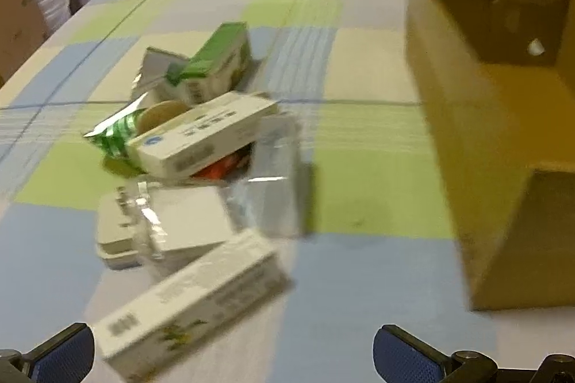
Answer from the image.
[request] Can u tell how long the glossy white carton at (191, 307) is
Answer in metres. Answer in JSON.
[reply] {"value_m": 0.13}
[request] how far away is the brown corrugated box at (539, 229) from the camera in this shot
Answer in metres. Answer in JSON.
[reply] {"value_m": 0.18}
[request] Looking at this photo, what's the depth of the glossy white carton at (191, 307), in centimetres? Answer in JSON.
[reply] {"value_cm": 25}
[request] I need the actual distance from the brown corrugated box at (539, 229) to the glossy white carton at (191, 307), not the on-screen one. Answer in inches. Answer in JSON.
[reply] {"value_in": 8}
